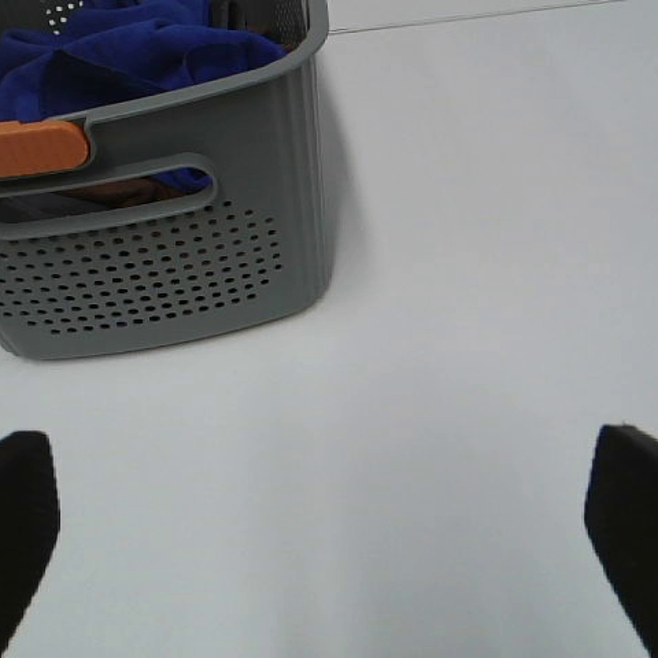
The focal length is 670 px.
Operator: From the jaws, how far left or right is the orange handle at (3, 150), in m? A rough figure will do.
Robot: Roughly 0.14 m to the left.
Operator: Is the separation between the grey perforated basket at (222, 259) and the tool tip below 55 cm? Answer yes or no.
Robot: Yes.
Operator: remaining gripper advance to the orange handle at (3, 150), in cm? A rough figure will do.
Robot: Close to 20 cm.
